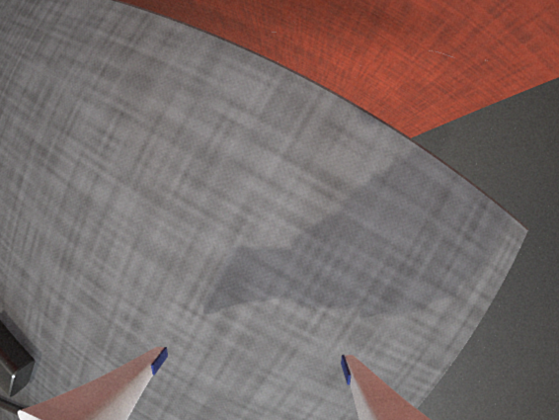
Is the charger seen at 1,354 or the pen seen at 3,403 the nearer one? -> the charger
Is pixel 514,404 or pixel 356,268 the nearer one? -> pixel 356,268
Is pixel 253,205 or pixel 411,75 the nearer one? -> pixel 253,205
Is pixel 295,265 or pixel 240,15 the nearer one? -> pixel 295,265
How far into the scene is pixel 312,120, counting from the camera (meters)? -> That's 0.138 metres.
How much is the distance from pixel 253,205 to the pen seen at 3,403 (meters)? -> Close to 0.276 metres.
